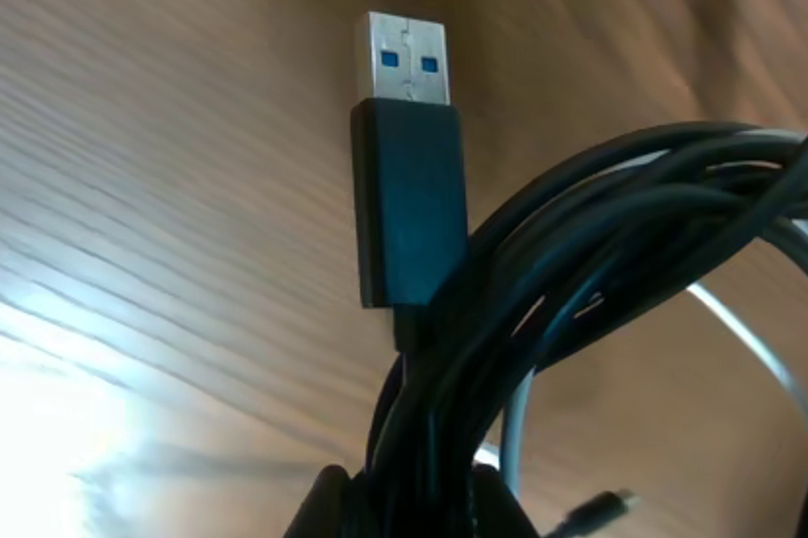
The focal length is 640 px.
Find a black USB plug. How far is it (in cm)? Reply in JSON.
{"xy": [404, 118], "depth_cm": 9.8}
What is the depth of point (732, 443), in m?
0.325
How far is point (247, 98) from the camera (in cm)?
18.9
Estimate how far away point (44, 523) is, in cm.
21.7
